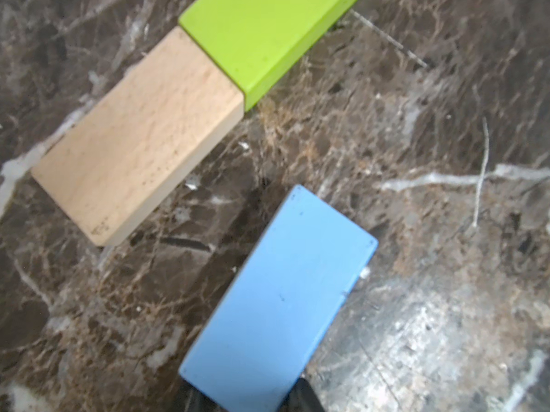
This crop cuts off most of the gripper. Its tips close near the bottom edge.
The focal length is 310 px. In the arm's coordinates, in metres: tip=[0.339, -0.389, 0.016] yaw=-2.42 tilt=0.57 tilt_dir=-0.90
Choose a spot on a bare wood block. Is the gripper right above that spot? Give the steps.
Bare wood block: at (140, 141)
Going straight down, the gripper lands at: (242, 394)
Error right in the picture ≈ -0.029 m
Error up in the picture ≈ 0.071 m
Picture right, in the arm's axes = (cos(yaw), sin(yaw)) = (cos(-2.42), sin(-2.42)) = (-0.751, -0.661)
Picture up, in the arm's axes = (-sin(yaw), cos(yaw)) = (0.661, -0.751)
Move = error right × picture right + error up × picture up = -0.029 × (-0.751, -0.661) + 0.071 × (0.661, -0.751) = (0.069, -0.034) m
New position = tip + move = (0.339, -0.389) + (0.069, -0.034) = (0.408, -0.423) m
Distance to move = √(0.069² + (-0.034)²) = 0.077 m
Lined up (within 0.02 m)? 0.077 ≥ 0.02, so no
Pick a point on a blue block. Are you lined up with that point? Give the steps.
Blue block: at (277, 308)
Going straight down, the gripper lands at: (242, 394)
Error right in the picture ≈ 0.010 m
Error up in the picture ≈ 0.026 m
Picture right, in the arm's axes = (cos(yaw), sin(yaw)) = (cos(-2.42), sin(-2.42)) = (-0.751, -0.661)
Picture up, in the arm's axes = (-sin(yaw), cos(yaw)) = (0.661, -0.751)
Move = error right × picture right + error up × picture up = 0.010 × (-0.751, -0.661) + 0.026 × (0.661, -0.751) = (0.010, -0.026) m
New position = tip + move = (0.339, -0.389) + (0.010, -0.026) = (0.349, -0.415) m
Distance to move = √(0.010² + (-0.026)²) = 0.028 m
Lined up (within 0.02 m)? 0.028 ≥ 0.02, so no
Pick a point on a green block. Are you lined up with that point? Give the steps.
Green block: at (277, 12)
Going straight down, the gripper lands at: (242, 394)
Error right in the picture ≈ 0.012 m
Error up in the picture ≈ 0.107 m
Picture right, in the arm's axes = (cos(yaw), sin(yaw)) = (cos(-2.42), sin(-2.42)) = (-0.751, -0.661)
Picture up, in the arm's axes = (-sin(yaw), cos(yaw)) = (0.661, -0.751)
Move = error right × picture right + error up × picture up = 0.012 × (-0.751, -0.661) + 0.107 × (0.661, -0.751) = (0.062, -0.088) m
New position = tip + move = (0.339, -0.389) + (0.062, -0.088) = (0.401, -0.477) m
Distance to move = √(0.062² + (-0.088)²) = 0.108 m
Lined up (within 0.02 m)? 0.108 ≥ 0.02, so no
